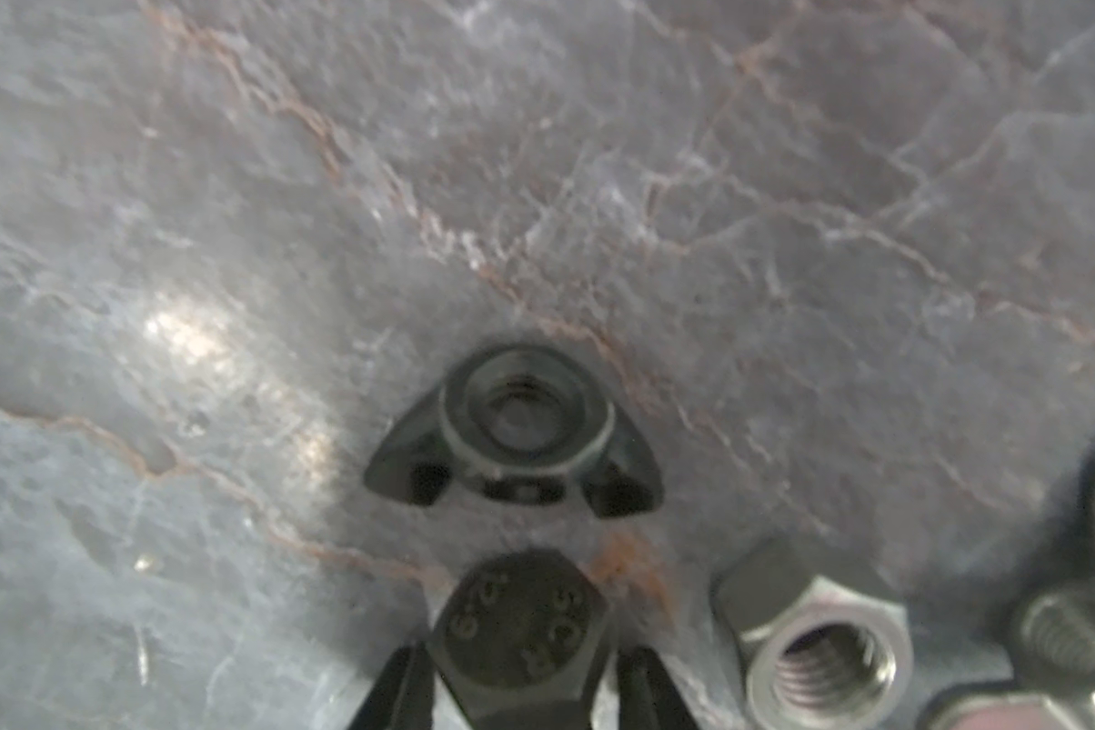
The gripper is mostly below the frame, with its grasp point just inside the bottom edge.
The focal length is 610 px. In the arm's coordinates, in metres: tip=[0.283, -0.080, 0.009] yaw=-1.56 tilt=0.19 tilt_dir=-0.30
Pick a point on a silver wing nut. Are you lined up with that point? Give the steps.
Silver wing nut: at (1089, 680)
Spot straight below the gripper: (516, 687)
Error right in the image ≈ 0.078 m
Error up in the image ≈ 0.010 m
Image right, in the arm's axes = (cos(yaw), sin(yaw)) = (cos(-1.56), sin(-1.56)) = (0.011, -1.000)
Image up, in the arm's axes = (-sin(yaw), cos(yaw)) = (1.000, 0.011)
Move = error right × image right + error up × image up = 0.078 × (0.011, -1.000) + 0.010 × (1.000, 0.011) = (0.011, -0.078) m
Target = tip + move = (0.283, -0.080) + (0.011, -0.078) = (0.294, -0.158) m
Distance to move = √(0.011² + (-0.078)²) = 0.079 m
Lined up (within 0.02 m)? 0.079 ≥ 0.02, so no
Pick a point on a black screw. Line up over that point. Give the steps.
Black screw: at (526, 699)
Spot straight below the gripper: (516, 687)
Error right in the image ≈ 0.001 m
Error up in the image ≈ 0.012 m
Image right, in the arm's axes = (cos(yaw), sin(yaw)) = (cos(-1.56), sin(-1.56)) = (0.011, -1.000)
Image up, in the arm's axes = (-sin(yaw), cos(yaw)) = (1.000, 0.011)
Move = error right × image right + error up × image up = 0.001 × (0.011, -1.000) + 0.012 × (1.000, 0.011) = (0.012, -0.001) m
Target = tip + move = (0.283, -0.080) + (0.012, -0.001) = (0.295, -0.081) m
Distance to move = √(0.012² + (-0.001)²) = 0.012 m
Lined up before moving (within 0.02 m)? 0.012 < 0.02, so yes
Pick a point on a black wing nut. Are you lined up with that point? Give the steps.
Black wing nut: at (512, 435)
Spot straight below the gripper: (516, 687)
Error right in the image ≈ -0.001 m
Error up in the image ≈ 0.045 m
Image right, in the arm's axes = (cos(yaw), sin(yaw)) = (cos(-1.56), sin(-1.56)) = (0.011, -1.000)
Image up, in the arm's axes = (-sin(yaw), cos(yaw)) = (1.000, 0.011)
Move = error right × image right + error up × image up = -0.001 × (0.011, -1.000) + 0.045 × (1.000, 0.011) = (0.045, 0.001) m
Target = tip + move = (0.283, -0.080) + (0.045, 0.001) = (0.328, -0.079) m
Distance to move = √(0.045² + 0.001²) = 0.045 m
Lined up (within 0.02 m)? 0.045 ≥ 0.02, so no
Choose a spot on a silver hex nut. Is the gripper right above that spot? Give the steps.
Silver hex nut: at (819, 662)
Spot straight below the gripper: (516, 687)
Error right in the image ≈ 0.044 m
Error up in the image ≈ 0.009 m
Image right, in the arm's axes = (cos(yaw), sin(yaw)) = (cos(-1.56), sin(-1.56)) = (0.011, -1.000)
Image up, in the arm's axes = (-sin(yaw), cos(yaw)) = (1.000, 0.011)
Move = error right × image right + error up × image up = 0.044 × (0.011, -1.000) + 0.009 × (1.000, 0.011) = (0.009, -0.044) m
Target = tip + move = (0.283, -0.080) + (0.009, -0.044) = (0.292, -0.124) m
Distance to move = √(0.009² + (-0.044)²) = 0.045 m
Lined up (within 0.02 m)? 0.045 ≥ 0.02, so no
